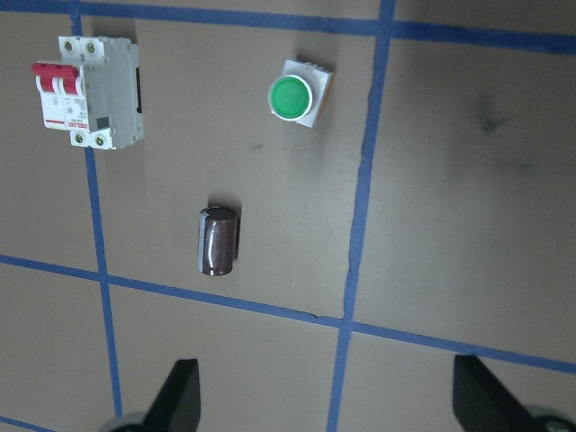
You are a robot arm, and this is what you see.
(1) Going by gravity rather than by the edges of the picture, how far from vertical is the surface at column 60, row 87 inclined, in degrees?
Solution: 77
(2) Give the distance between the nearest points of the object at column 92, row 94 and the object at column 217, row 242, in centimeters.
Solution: 7.5
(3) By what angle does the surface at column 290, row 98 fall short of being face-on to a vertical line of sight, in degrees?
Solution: 1
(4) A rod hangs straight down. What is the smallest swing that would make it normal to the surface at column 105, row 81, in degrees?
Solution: 90
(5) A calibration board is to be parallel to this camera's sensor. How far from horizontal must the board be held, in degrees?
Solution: 24
